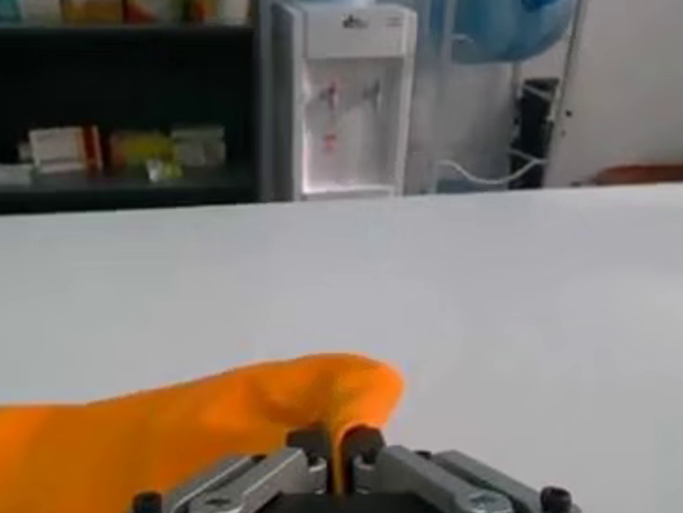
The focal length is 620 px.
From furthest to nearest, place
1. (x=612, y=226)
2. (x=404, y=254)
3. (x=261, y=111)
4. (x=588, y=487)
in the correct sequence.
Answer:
(x=261, y=111), (x=612, y=226), (x=404, y=254), (x=588, y=487)

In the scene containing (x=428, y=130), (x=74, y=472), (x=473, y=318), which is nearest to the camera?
(x=74, y=472)

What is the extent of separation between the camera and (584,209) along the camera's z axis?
615 mm

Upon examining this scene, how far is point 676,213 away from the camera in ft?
2.019

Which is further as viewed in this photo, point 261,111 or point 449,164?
point 449,164

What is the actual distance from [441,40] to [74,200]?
3.285 feet

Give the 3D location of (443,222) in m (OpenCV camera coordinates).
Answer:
(0.091, -0.030, 0.570)

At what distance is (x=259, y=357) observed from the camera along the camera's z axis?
0.377 meters

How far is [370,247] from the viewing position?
0.521 metres

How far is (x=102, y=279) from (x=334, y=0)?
3.892 feet

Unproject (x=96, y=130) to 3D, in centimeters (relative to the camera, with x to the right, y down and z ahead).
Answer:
(-66.1, -33.8, 164.4)

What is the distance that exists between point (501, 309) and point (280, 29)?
4.026ft

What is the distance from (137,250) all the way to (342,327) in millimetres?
195

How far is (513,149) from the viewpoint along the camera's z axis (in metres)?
1.960

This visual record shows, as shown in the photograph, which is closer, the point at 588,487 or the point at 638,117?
the point at 588,487

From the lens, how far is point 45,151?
1.602 m

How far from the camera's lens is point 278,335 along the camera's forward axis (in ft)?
1.308

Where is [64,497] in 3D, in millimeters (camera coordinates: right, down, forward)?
(-122, 106, 258)

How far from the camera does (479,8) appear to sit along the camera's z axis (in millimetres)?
1505

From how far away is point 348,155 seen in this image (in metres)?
1.578

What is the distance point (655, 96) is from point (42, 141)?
1.871m

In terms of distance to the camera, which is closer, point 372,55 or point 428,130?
point 372,55

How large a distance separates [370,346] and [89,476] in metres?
0.188
